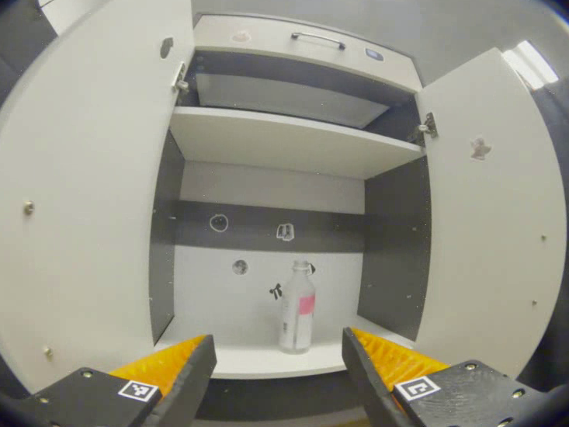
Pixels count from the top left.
pixel of the shelf:
(x=255, y=362)
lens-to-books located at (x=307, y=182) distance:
No books in this image.
depth reading for the spot at pixel (x=131, y=153):
21.8 cm.
